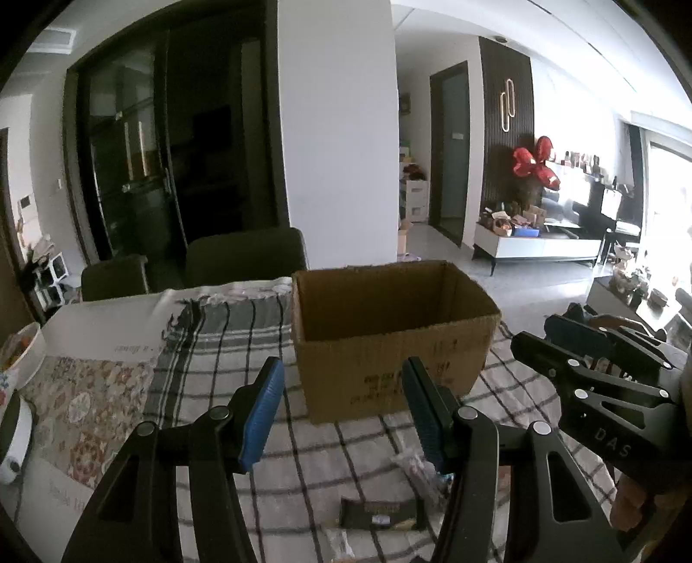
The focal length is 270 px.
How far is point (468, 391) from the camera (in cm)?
33.2
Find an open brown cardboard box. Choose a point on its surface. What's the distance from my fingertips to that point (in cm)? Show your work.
Where the fingertips would meet: at (342, 364), depth ≈ 13.1 cm
Open brown cardboard box: at (389, 346), depth ≈ 25.1 cm
Ahead = object depth - fingertip depth = 25.1 - 13.1 = 12.0 cm
Right of the fingertips ≈ 4.5 cm
Down from the fingertips ≈ 1.5 cm
Straight-line distance = √(ahead² + right² + down²) = √(12.0² + 4.5² + 1.5²) = 12.9 cm
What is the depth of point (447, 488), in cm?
21.8
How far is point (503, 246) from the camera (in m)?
1.962
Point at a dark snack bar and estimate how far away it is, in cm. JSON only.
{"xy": [376, 512], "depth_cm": 20.5}
